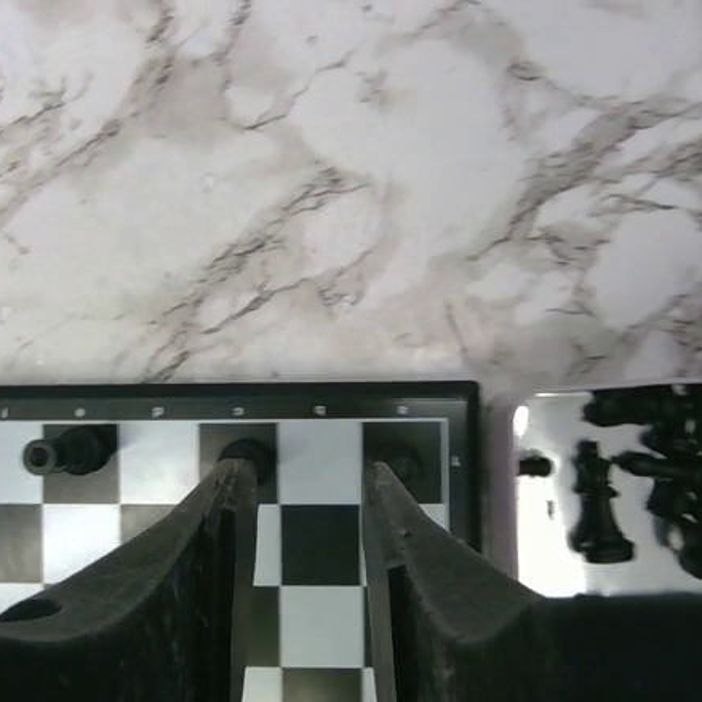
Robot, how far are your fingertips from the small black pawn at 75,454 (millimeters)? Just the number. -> 140
